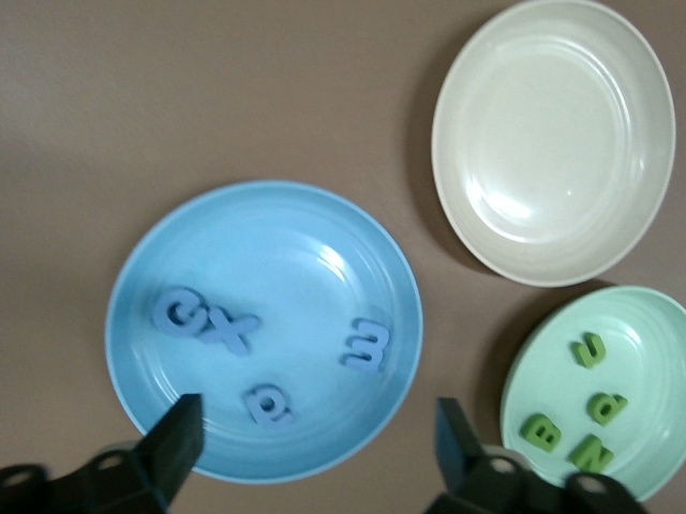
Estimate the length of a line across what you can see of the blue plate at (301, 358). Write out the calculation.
Actual size ≈ 19.6 cm
Edge pixels: (141, 242), (390, 418)
Size in the image = √((390 - 141)² + (418 - 242)²) = 305 px
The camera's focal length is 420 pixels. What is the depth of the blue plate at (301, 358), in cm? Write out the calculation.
Distance from the camera = focal length × actual size / size in the image = 420 × 19.6 / 305 = 27.0 cm
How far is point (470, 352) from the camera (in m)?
0.324
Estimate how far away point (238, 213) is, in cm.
26.1
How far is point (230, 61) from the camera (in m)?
0.257
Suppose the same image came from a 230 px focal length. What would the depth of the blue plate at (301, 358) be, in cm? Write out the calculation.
Distance from the camera = focal length × actual size / size in the image = 230 × 19.6 / 305 = 14.8 cm
